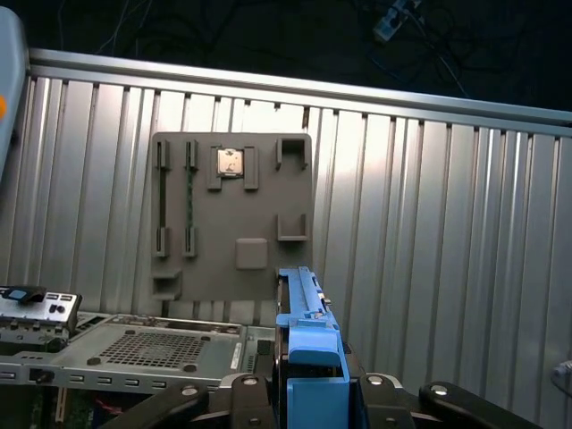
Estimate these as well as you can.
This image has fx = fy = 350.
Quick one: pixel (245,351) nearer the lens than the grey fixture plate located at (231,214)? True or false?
true
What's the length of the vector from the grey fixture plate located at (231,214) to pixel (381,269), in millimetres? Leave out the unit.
213
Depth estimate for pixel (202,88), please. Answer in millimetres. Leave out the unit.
468
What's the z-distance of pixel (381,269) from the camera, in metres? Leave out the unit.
0.478
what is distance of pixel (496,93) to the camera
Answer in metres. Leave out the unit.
1.359
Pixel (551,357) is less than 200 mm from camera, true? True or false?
false
